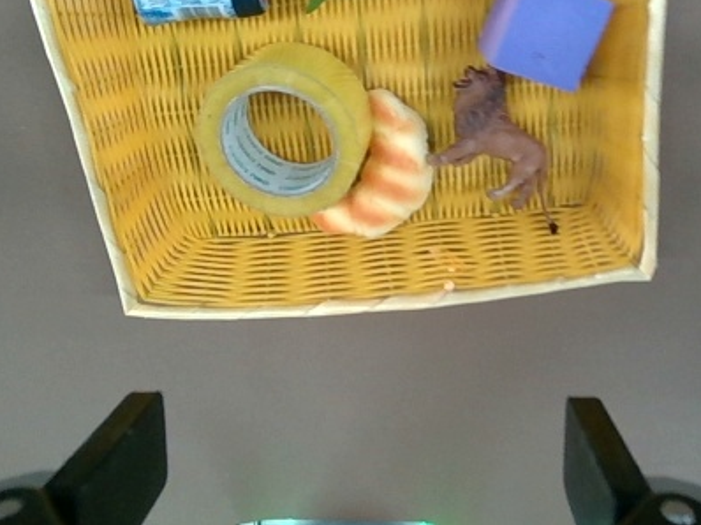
If this photo were mirrored horizontally, would the tape appear to the right or left of the purple block located at (543,29)? -> right
Which of the tape or the purple block located at (543,29) would a wiper moving downward from the image's top border reach sooner? -> the purple block
After swapping the positions of the tape and the purple block located at (543,29) in an editor, which side of the purple block located at (543,29) is the tape on, right or left? -> right
If you read the photo like a line of English text, does the yellow basket located at (194,254) come before or after the middle? -> before
Pulling the yellow basket located at (194,254) to centre it in the picture: is the leading edge its right or left side? -> right
